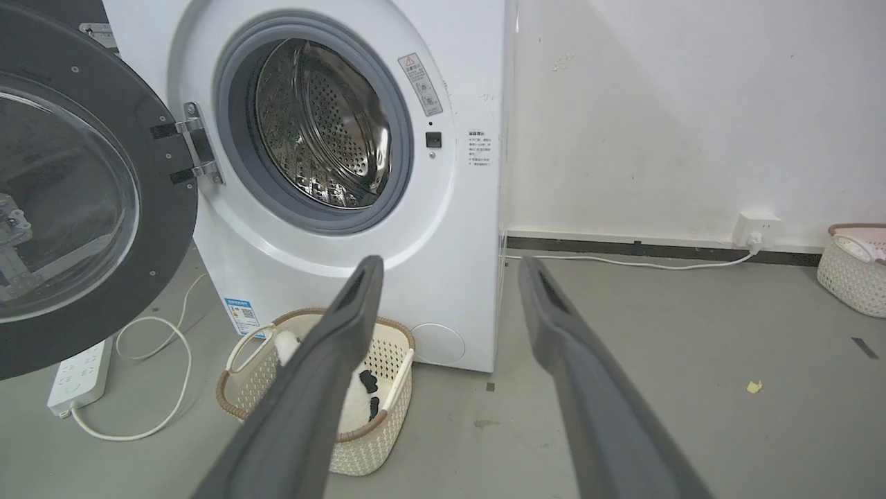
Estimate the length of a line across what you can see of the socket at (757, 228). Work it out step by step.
Real size ≈ 11.9 cm
Edges: (735, 228), (782, 229)
Apparent size = √((782 - 735)² + (229 - 228)²) = 47 px
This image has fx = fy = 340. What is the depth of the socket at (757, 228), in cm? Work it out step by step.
Distance from the camera = focal length · real size / apparent size = 340 · 11.9 / 47 = 86.1 cm
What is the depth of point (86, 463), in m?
0.579
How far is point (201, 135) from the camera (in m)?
0.569
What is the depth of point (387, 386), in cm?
67.2
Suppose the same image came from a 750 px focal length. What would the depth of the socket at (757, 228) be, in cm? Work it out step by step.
Distance from the camera = focal length · real size / apparent size = 750 · 11.9 / 47 = 189.9 cm
